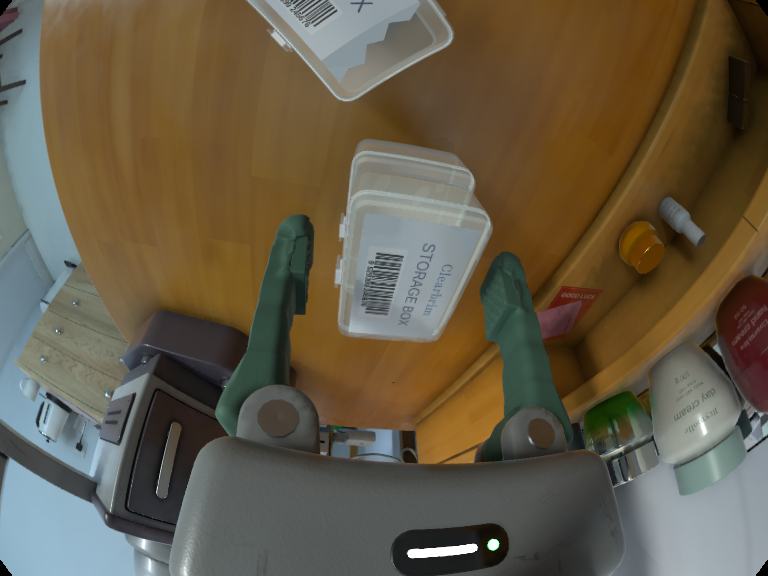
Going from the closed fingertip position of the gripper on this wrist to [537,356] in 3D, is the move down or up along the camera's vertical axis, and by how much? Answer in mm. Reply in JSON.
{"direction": "down", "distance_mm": 37}

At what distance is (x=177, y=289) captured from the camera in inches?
8.25

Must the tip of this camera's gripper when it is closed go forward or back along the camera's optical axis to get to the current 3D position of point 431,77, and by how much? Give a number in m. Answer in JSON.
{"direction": "back", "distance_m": 0.023}

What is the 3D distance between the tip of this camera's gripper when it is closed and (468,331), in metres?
0.154

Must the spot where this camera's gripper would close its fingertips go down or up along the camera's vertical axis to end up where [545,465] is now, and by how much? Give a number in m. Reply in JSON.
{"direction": "down", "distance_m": 0.049}

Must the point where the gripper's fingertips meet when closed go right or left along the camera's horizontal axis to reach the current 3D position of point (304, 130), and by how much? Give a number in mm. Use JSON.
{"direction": "left", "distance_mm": 51}

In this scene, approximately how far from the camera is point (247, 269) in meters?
0.197

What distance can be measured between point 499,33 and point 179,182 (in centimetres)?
20.5

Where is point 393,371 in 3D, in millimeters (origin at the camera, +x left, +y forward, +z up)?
(-11, 309, -94)

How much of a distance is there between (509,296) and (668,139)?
179mm

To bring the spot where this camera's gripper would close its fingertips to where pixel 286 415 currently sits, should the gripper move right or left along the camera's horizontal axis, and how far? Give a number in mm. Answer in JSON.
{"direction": "left", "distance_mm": 30}

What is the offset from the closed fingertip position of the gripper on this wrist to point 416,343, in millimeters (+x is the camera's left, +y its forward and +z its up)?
(-22, 135, -68)

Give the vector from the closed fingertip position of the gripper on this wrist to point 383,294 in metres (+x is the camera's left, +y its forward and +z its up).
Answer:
(0.010, -0.010, -0.017)

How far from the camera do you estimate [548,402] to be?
69 millimetres

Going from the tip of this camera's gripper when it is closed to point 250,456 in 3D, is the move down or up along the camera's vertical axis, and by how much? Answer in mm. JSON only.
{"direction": "down", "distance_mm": 41}

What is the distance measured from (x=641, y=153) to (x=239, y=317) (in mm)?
352

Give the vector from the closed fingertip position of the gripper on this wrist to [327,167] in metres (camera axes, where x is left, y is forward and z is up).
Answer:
(0.041, 0.012, 0.053)

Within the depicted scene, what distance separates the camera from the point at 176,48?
0.083 metres

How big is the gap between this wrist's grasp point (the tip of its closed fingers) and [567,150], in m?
0.125

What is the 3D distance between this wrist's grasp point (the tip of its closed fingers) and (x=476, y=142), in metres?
0.078
